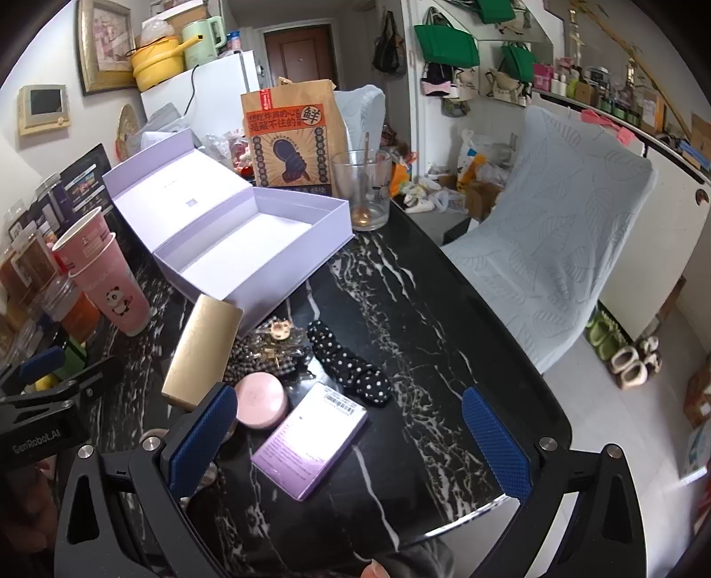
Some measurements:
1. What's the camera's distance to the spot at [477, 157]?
Around 166.6 centimetres
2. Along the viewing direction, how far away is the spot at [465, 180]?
Around 183.7 centimetres
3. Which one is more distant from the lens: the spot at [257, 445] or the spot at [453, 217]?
The spot at [453, 217]
